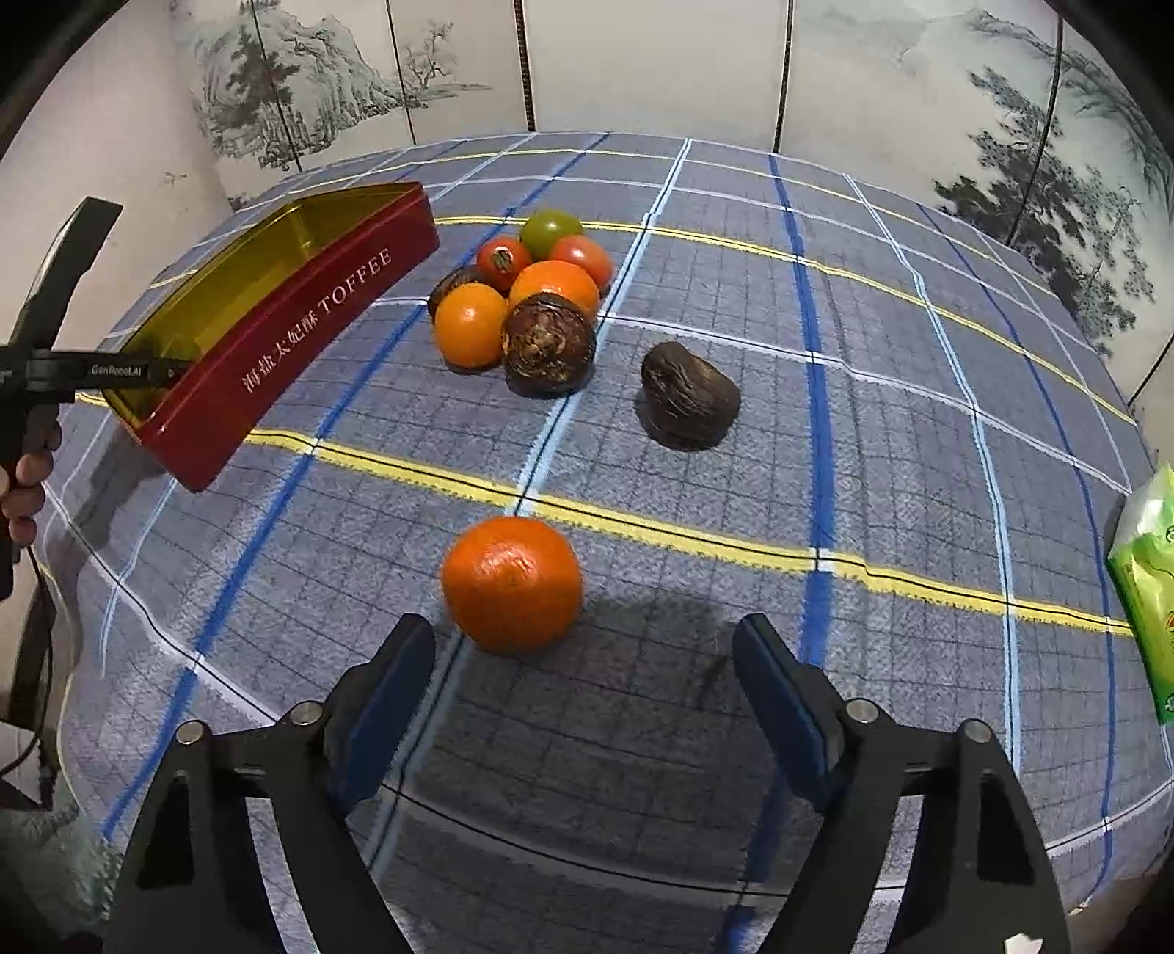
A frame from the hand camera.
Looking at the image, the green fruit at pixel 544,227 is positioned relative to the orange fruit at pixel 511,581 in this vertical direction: up.
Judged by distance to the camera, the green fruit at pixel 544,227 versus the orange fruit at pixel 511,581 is farther.
